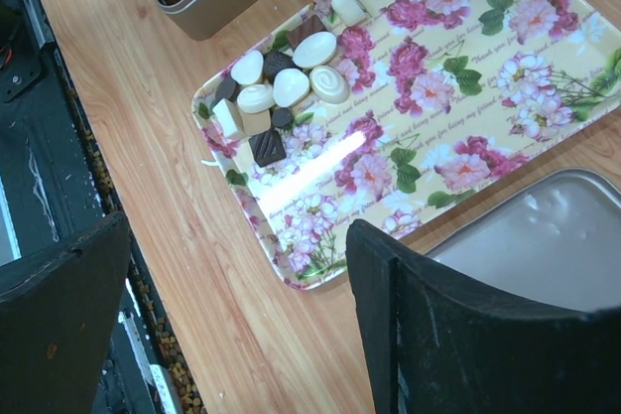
how much to nudge the hand left or right for the chocolate located at (265, 143)
(in m)
0.015 m to the right.

Test item: indicate whether the floral tray located at (487, 66) is located left or right of the gripper.
A: left
B: right
B

how far ahead of the gripper tips is the chocolate located at (265, 143) along its axis
A: 0.082 m
B: 0.173 m
B

Along the viewing direction, how far away is the floral tray located at (487, 66)?
A: 0.326 m
B: 0.634 m
A

